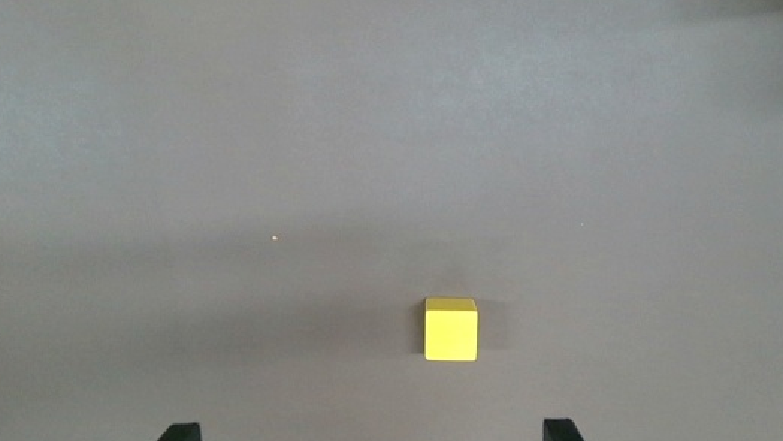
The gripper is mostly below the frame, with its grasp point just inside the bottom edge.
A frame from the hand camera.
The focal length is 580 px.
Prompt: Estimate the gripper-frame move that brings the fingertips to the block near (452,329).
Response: right 0.053 m, then down 0.089 m, then forward 0.382 m

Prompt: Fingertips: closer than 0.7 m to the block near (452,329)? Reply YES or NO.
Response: YES

